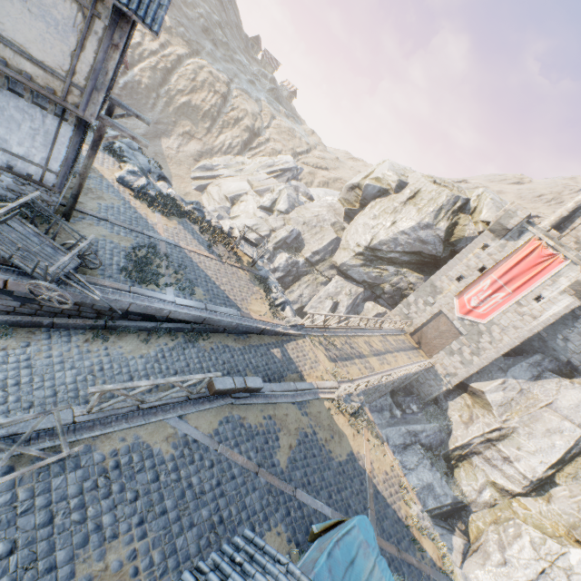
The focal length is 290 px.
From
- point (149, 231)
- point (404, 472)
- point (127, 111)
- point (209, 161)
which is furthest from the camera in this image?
point (209, 161)

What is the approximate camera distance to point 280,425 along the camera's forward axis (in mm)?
10484

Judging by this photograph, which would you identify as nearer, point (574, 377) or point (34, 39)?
point (34, 39)

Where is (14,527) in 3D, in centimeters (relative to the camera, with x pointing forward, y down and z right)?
(499, 408, -475)

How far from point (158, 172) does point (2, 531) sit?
58.9ft

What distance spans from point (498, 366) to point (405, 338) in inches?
329

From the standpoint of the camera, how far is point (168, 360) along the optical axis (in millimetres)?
10859

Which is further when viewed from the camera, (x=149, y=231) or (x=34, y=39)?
(x=149, y=231)

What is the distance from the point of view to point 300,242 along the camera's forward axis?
37969 millimetres

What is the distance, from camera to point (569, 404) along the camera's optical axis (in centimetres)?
2228

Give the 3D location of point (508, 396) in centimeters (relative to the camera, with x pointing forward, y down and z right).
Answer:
(2444, 890, 1837)

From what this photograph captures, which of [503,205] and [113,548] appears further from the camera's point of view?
[503,205]

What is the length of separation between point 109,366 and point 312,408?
782 centimetres

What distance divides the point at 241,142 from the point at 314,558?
57.9 meters

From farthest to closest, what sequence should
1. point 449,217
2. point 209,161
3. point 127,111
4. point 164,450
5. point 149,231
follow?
point 209,161, point 449,217, point 149,231, point 127,111, point 164,450

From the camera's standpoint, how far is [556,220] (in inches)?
1075

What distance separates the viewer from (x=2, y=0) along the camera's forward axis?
259 inches

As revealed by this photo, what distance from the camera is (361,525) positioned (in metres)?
5.74

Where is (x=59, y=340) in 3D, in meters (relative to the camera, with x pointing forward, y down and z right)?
(9.40, 1.63, -7.47)

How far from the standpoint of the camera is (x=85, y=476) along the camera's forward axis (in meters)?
6.07

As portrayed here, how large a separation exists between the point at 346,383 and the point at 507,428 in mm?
17527

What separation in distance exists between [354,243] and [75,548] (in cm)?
3310

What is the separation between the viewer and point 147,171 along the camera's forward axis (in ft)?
57.6
